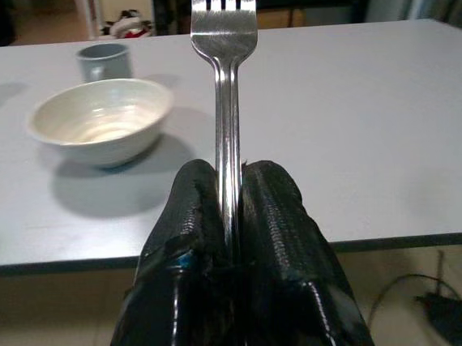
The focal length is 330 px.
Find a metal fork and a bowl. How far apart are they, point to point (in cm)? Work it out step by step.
Metal fork: pixel (223, 34), depth ≈ 11.8 cm
Bowl: pixel (100, 123), depth ≈ 39.8 cm
Gap across the image ≈ 13.2 cm
Depth gap = 39.8 - 11.8 = 28.0 cm
Straight-line distance = √(gap across the image² + depth gap²) = √(13.2² + 28.0²) = 31.0 cm
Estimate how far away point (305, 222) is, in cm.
6.6
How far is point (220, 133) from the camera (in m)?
0.097
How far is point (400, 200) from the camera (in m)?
0.298
